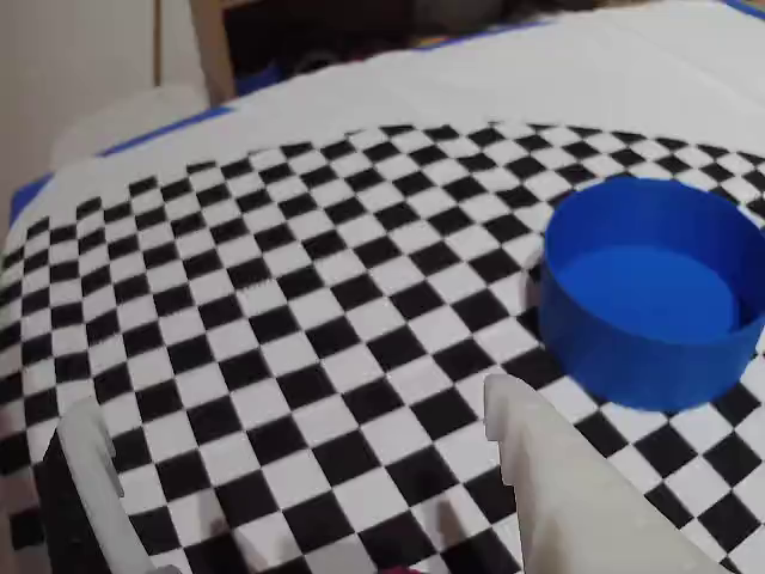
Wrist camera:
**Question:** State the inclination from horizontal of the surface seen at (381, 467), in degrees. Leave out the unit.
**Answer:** 0

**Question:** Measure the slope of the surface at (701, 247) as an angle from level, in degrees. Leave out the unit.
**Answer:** 89

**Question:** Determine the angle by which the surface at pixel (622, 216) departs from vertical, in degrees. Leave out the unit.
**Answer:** 0

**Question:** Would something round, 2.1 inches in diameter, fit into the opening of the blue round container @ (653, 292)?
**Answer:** yep

